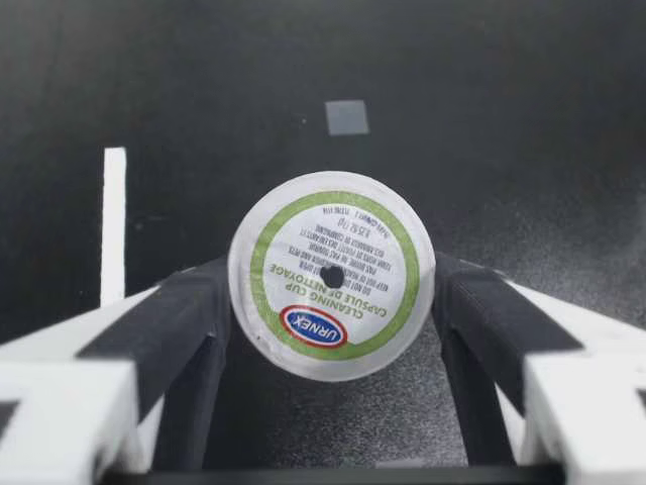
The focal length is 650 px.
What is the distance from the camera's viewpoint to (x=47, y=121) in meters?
0.291

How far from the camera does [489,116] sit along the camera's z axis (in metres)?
0.314

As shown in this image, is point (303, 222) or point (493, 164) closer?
point (303, 222)

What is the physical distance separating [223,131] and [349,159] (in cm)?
5.9

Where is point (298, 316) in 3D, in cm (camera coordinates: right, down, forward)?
(-0.8, 1.5, 12.1)

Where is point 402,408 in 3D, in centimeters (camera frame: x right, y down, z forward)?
(2.3, 6.7, 25.4)

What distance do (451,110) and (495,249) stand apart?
74mm

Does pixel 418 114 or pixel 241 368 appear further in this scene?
pixel 418 114

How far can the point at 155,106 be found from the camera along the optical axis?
29.9cm

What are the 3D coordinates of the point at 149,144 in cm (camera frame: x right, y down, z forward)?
(-8.7, -4.2, 29.1)

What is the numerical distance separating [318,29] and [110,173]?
125 millimetres

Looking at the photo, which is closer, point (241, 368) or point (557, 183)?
point (241, 368)

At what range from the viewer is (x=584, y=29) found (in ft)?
1.120

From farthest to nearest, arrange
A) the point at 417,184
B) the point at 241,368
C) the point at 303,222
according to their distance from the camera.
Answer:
the point at 417,184 → the point at 241,368 → the point at 303,222

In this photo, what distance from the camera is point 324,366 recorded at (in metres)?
0.121

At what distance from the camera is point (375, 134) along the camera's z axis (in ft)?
0.996

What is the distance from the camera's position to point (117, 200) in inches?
10.98

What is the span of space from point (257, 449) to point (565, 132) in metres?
0.205

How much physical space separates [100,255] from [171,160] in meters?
0.053

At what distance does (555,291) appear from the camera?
28.1 centimetres

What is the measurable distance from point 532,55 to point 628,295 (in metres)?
0.132

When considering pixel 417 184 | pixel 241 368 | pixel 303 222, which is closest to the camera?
pixel 303 222

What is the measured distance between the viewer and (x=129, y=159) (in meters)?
0.287
